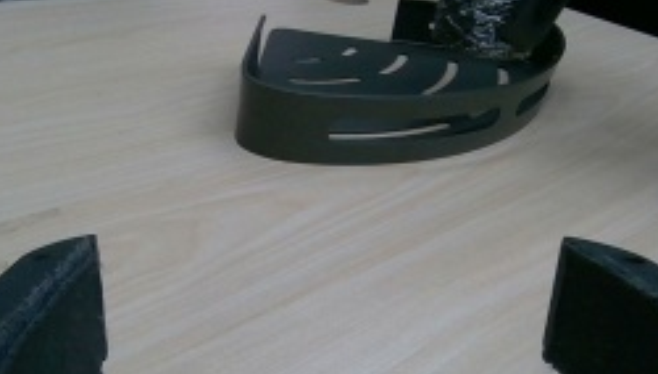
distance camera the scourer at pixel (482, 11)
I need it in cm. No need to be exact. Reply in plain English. Looks like 33 centimetres.
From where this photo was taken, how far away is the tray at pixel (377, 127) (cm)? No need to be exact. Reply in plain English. Somewhere near 33 centimetres.
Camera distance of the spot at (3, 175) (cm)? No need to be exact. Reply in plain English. 27 centimetres or so.
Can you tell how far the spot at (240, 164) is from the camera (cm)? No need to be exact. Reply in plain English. I'd say 30 centimetres.
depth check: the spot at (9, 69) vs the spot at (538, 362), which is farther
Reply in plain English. The spot at (9, 69) is further away.
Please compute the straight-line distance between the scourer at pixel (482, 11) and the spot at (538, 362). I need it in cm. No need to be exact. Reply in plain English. About 19 centimetres, straight-line.
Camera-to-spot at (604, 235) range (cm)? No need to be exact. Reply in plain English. That's 30 centimetres.
